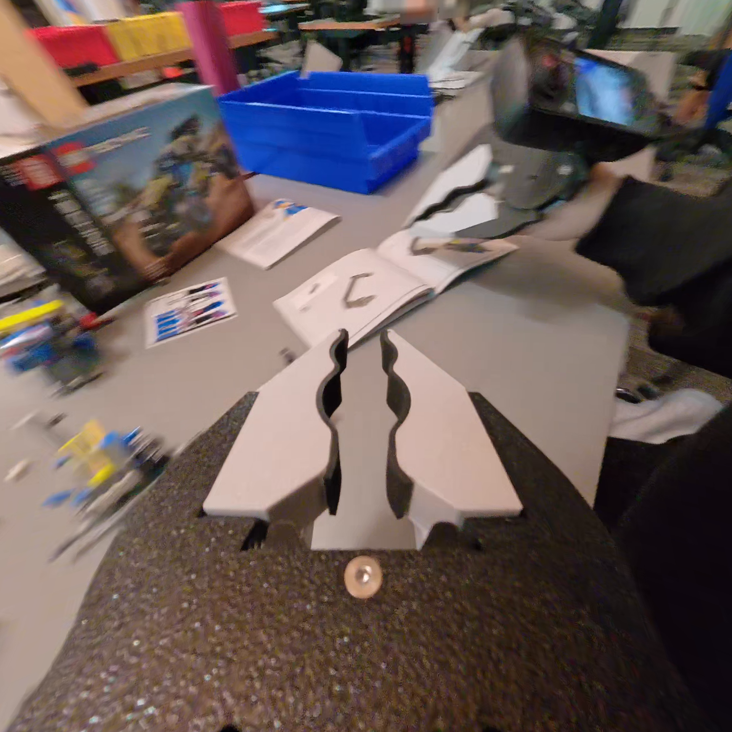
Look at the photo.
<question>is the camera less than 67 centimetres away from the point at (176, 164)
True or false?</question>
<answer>True</answer>
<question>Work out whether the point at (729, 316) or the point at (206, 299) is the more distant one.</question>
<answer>The point at (206, 299)</answer>
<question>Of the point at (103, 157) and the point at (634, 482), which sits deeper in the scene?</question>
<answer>The point at (103, 157)</answer>
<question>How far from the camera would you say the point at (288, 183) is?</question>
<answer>51.4 centimetres</answer>
